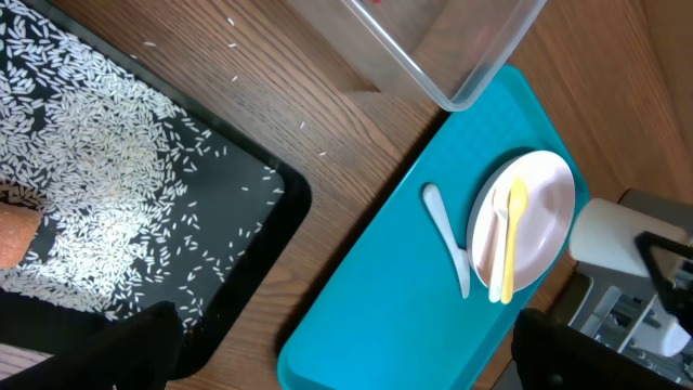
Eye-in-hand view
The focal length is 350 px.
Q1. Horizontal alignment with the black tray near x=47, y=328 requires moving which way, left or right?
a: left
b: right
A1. a

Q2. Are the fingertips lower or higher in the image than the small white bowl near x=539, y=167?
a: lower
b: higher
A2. a

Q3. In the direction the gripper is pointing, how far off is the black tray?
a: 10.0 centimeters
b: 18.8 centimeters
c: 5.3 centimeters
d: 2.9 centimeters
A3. a

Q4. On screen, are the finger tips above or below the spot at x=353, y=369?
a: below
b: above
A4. b

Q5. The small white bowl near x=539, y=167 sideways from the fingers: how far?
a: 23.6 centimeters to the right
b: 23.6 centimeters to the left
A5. a

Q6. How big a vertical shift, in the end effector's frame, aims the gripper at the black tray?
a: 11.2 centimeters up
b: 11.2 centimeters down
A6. b

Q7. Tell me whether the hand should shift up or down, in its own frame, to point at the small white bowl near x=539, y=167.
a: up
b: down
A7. b

